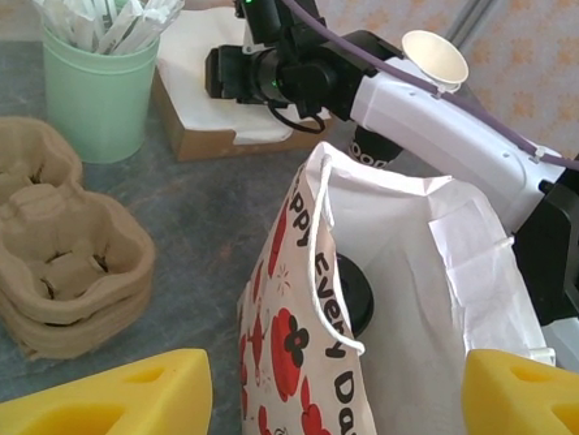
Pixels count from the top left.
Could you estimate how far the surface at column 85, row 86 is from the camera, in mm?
493 millimeters.
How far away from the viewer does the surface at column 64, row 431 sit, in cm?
7.6 centimeters.
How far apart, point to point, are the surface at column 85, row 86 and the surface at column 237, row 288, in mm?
251 millimeters.
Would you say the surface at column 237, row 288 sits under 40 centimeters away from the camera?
No.
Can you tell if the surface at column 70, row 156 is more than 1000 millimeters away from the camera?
No.
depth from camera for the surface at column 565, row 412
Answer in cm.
6.9 centimeters.
